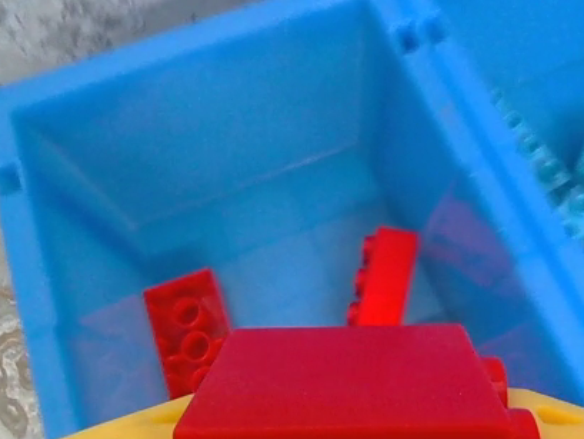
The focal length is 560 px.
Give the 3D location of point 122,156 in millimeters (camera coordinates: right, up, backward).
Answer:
(-70, 26, -240)

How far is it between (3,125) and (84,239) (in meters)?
0.050

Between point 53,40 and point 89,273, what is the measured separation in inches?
6.16

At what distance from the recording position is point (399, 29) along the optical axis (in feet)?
0.647

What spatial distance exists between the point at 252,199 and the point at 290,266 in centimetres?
4.2

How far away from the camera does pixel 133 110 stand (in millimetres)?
218

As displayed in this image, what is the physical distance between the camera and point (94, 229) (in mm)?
237

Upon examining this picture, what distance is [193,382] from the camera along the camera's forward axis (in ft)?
0.804

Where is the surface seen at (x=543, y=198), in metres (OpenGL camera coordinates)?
(0.079, 0.007, -0.168)

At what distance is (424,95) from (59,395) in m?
0.144

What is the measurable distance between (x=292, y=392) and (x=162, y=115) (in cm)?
17.5

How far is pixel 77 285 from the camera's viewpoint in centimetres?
19.8

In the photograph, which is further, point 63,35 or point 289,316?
point 63,35

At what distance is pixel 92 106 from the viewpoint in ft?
0.684

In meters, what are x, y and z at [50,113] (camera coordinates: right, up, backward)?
(-0.084, 0.037, -0.205)

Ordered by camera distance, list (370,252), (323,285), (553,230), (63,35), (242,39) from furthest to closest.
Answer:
(63,35) → (323,285) → (370,252) → (242,39) → (553,230)

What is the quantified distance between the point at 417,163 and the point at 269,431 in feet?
0.573

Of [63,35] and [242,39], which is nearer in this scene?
[242,39]

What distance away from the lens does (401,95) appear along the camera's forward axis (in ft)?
0.683

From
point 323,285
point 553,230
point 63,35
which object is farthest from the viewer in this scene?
point 63,35

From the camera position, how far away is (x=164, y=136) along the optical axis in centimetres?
23.7

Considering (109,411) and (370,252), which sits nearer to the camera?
(109,411)

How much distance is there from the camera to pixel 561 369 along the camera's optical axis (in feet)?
0.515
